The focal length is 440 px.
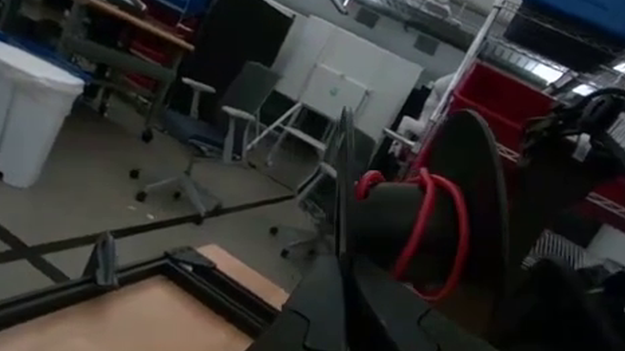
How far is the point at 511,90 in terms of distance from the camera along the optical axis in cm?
183.5

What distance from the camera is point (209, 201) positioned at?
3.221 metres

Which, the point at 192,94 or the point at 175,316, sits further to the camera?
the point at 192,94

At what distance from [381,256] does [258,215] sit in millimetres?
3497

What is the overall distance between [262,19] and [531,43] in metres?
2.914

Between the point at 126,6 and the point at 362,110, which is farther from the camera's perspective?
the point at 362,110

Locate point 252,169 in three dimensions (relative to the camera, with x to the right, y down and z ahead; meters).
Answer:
(-0.665, -0.061, 4.830)

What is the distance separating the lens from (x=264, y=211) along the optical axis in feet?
12.406

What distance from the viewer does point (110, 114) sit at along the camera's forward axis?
4.177 meters

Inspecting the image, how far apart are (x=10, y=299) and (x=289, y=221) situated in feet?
11.111

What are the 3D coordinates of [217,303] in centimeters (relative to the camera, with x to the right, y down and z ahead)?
(-13.1, 17.7, 58.7)

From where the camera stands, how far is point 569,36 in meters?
1.669

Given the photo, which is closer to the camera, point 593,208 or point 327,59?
point 593,208

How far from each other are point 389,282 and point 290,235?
338.2 cm

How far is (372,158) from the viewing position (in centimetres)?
342.3

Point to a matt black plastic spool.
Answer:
(466, 217)

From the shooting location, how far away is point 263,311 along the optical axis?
24.24 inches

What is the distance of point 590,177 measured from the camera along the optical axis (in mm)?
460
